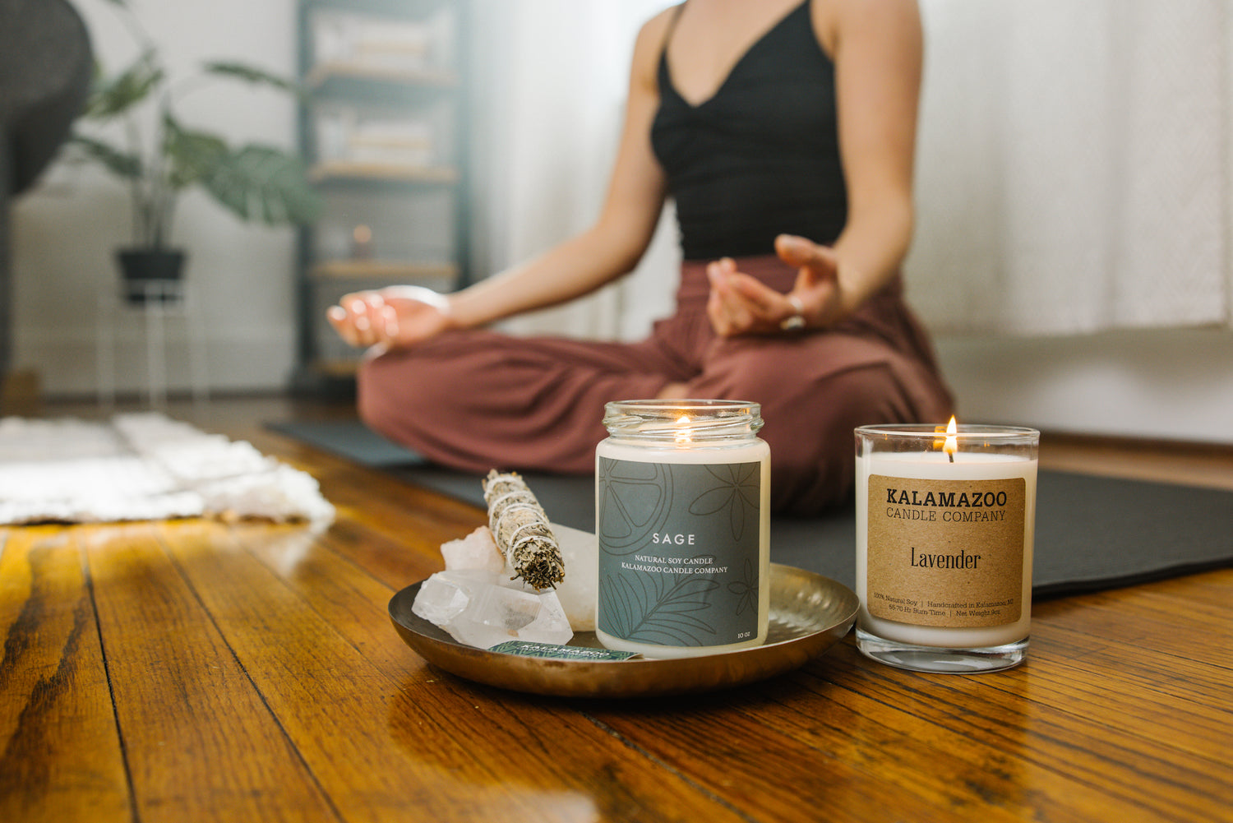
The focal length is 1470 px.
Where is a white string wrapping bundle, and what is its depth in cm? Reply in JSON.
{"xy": [523, 529], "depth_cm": 67.8}
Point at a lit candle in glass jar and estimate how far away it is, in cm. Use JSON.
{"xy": [682, 529], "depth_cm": 65.1}
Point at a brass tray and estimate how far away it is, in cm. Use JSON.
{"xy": [648, 677], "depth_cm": 63.2}
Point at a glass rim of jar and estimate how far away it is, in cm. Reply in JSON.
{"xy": [941, 431], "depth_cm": 69.5}
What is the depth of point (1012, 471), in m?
0.678
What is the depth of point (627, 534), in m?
0.663
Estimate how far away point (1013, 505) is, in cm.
68.2
